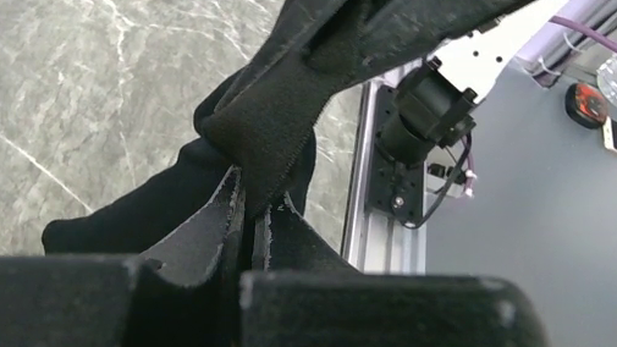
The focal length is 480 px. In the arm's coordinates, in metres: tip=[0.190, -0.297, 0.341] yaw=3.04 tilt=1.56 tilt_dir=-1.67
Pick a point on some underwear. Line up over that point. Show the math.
Underwear: pixel (270, 119)
Spot straight below the gripper: (259, 178)
Error right in the image ~ -0.005 m (measured in the arm's xy plane; from this camera angle, the point appears right of the landing spot)
Error up in the image ~ -0.002 m
Image right, in the arm's axes = (cos(yaw), sin(yaw)) = (cos(3.04), sin(3.04)) = (-0.995, 0.101)
Image up, in the arm's axes = (-sin(yaw), cos(yaw)) = (-0.101, -0.995)
Move = error right * image right + error up * image up = -0.005 * (-0.995, 0.101) + (-0.002) * (-0.101, -0.995) = (0.005, 0.001) m
New position = tip + move = (0.190, -0.297) + (0.005, 0.001) = (0.195, -0.296) m
Length of the move = sqrt(0.005**2 + 0.001**2) = 0.005 m
Lined up already (within 0.02 m)? 0.005 < 0.02, so yes
